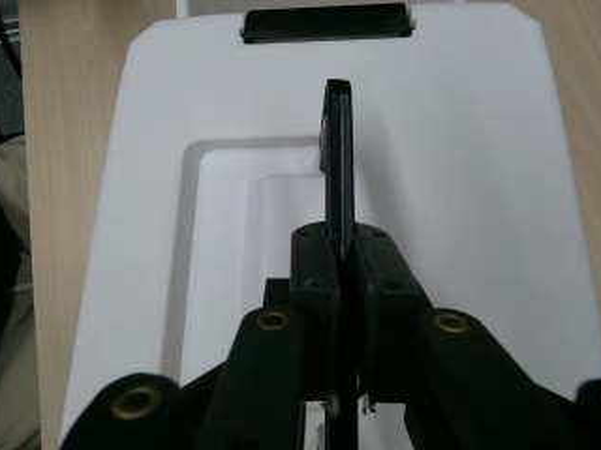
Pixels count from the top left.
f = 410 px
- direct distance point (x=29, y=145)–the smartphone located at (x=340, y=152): 0.389 m.
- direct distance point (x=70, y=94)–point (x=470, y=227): 0.396 m.
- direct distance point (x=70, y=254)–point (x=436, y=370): 0.361 m.
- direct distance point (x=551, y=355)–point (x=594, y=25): 0.418 m.
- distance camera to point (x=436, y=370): 0.061 m.
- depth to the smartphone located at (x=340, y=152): 0.099 m.
